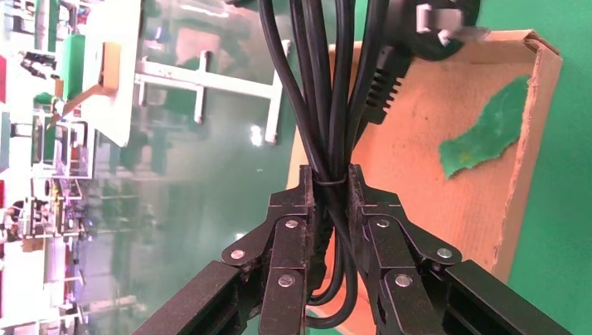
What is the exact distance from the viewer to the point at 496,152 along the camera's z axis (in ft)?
1.012

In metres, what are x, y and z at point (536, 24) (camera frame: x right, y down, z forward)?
(0.197, -0.117, 0.288)

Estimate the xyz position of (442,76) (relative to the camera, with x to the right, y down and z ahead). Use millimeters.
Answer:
(146, -90, 354)

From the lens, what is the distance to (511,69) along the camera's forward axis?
0.992 feet

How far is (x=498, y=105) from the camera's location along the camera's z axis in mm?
309

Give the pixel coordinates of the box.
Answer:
(454, 196)

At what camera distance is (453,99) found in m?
0.345

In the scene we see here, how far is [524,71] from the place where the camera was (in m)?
0.293

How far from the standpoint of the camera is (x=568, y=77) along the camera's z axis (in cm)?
27.1

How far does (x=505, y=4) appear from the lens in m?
0.305

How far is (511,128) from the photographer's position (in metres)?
0.300
